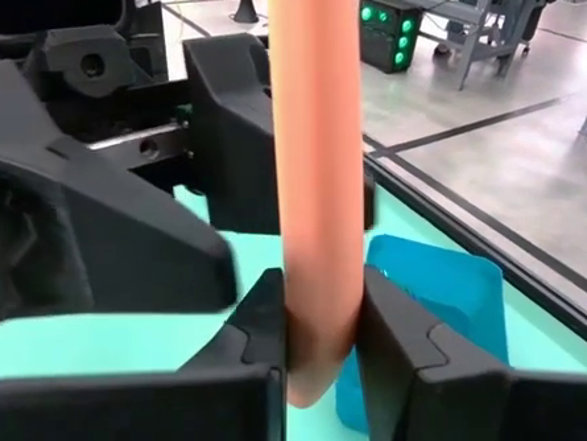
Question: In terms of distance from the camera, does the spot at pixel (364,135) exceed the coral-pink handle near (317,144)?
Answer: Yes

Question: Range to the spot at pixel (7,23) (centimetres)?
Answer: 12.4 centimetres, roughly.

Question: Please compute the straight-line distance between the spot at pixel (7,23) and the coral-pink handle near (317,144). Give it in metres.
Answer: I get 0.113 metres.

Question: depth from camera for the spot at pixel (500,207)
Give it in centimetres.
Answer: 206.4 centimetres from the camera.

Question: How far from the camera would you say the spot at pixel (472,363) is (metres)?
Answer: 0.062 metres or so.

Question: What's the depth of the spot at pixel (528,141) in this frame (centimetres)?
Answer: About 262.3 centimetres.

